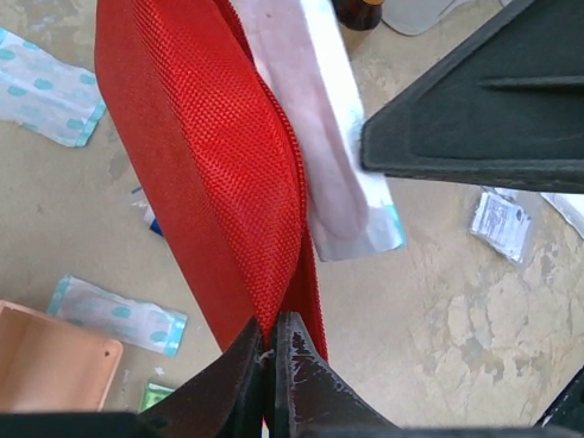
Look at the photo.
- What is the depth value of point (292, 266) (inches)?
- 5.3 inches
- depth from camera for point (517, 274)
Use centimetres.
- 47.4 centimetres
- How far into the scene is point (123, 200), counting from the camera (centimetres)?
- 37.0 centimetres
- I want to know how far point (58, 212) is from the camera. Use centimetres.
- 35.4 centimetres
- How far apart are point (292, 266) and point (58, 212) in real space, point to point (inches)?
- 10.7 inches
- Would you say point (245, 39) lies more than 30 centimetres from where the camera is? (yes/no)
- no
